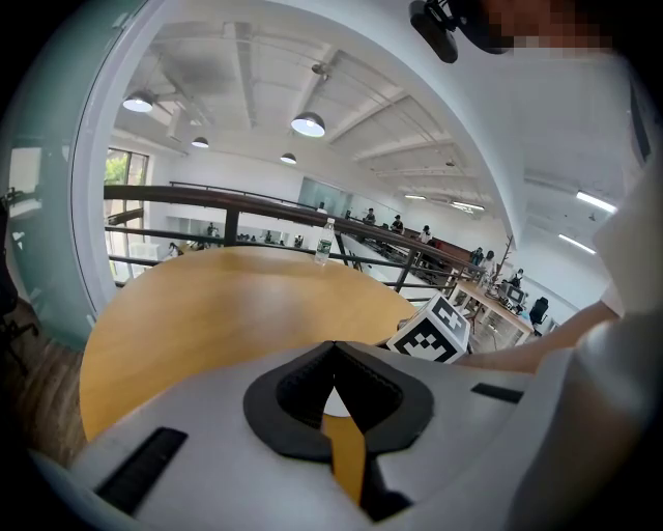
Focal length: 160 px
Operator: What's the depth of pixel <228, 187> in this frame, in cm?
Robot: 488.8
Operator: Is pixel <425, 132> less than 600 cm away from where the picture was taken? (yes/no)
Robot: yes
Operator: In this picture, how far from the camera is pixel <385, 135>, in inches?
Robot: 148.7
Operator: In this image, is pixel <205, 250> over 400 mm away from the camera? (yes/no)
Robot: yes
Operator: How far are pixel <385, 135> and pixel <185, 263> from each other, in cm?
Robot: 553.9
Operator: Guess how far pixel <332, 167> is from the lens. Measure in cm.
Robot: 589.7
